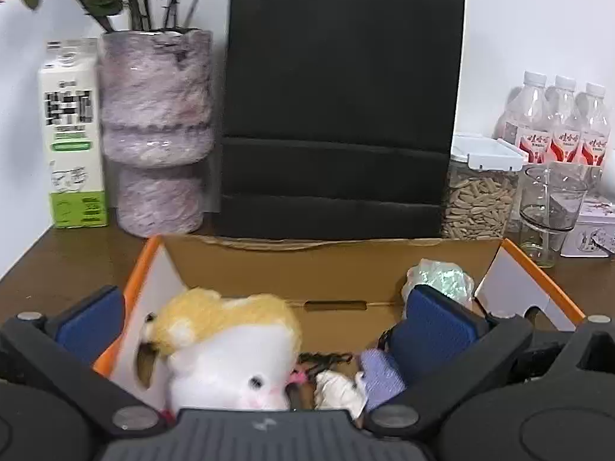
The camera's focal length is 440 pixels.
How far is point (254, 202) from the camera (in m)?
0.494
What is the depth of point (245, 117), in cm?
46.7
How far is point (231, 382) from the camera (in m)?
0.205
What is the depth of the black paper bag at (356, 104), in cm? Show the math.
Real span ≈ 25.2 cm
Edges: (223, 92), (455, 113)
Apparent span = √((455 - 223)² + (113 - 92)²) = 233 px
Depth = focal length · real span / apparent span = 440 · 25.2 / 233 = 47.6 cm
